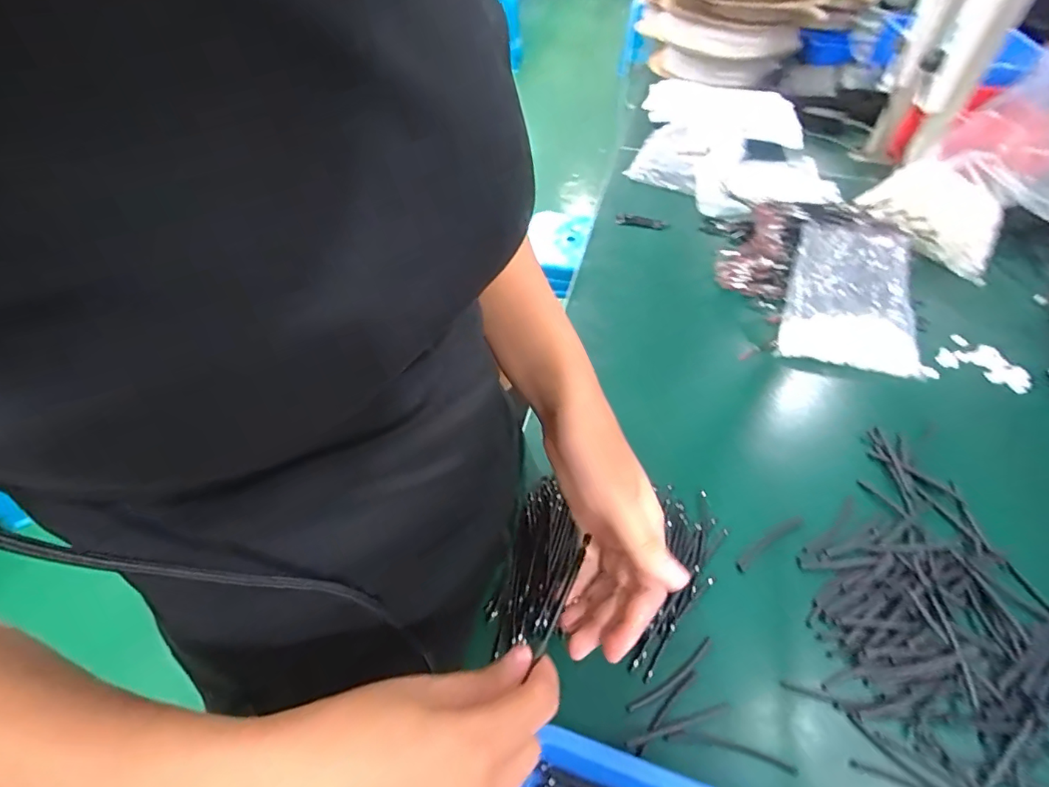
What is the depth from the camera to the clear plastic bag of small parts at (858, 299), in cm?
80.9
